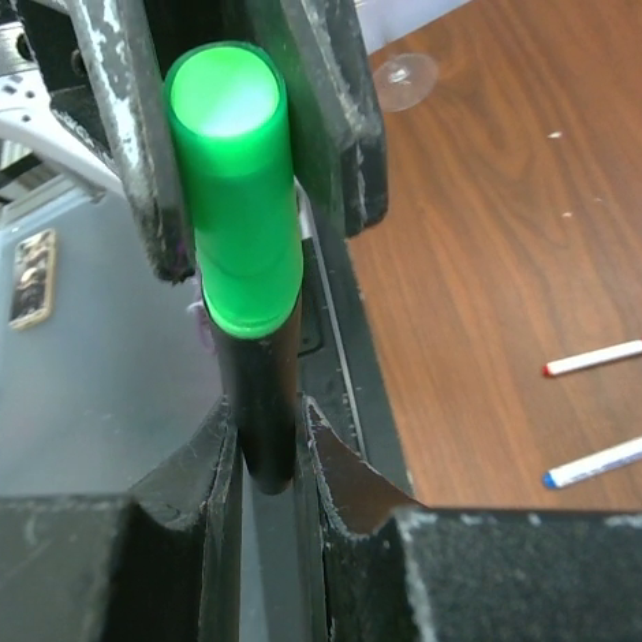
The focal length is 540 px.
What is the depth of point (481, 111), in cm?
54.6
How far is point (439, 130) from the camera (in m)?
0.56
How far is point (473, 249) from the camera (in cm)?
49.6
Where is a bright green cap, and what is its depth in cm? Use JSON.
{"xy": [226, 88], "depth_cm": 6.1}
